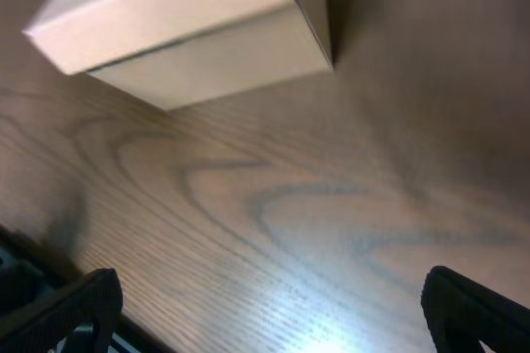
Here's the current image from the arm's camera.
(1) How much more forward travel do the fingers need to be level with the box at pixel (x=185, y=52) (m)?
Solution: Estimated 0.187 m.
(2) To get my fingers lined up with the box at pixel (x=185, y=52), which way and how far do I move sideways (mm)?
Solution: Close to 66 mm left.
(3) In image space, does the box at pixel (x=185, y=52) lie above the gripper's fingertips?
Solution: Yes.
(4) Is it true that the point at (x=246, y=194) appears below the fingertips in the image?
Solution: No.
